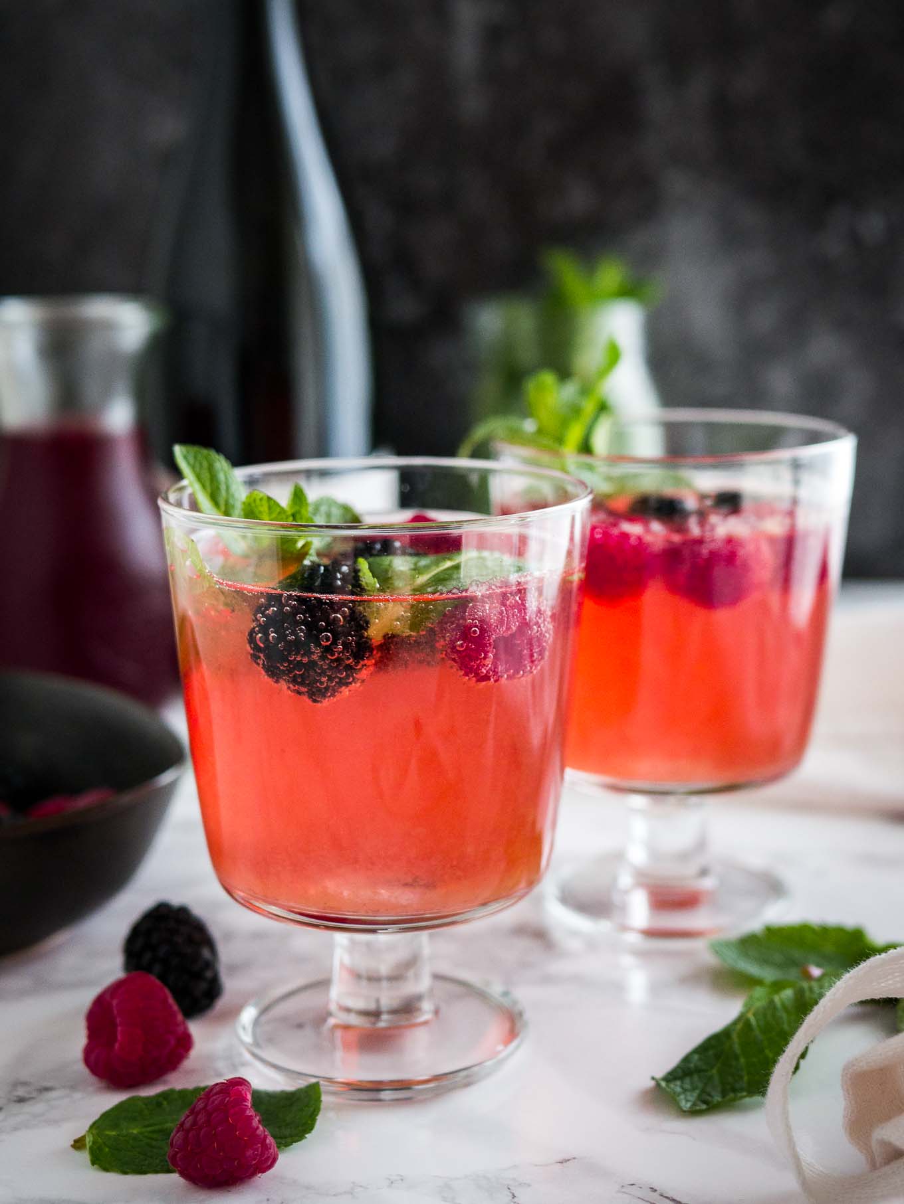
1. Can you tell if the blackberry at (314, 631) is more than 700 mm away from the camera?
No
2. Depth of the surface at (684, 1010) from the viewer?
490 mm
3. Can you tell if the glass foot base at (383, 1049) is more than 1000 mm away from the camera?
No
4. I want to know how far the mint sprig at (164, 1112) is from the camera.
438 mm
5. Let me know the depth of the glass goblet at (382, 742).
438 mm
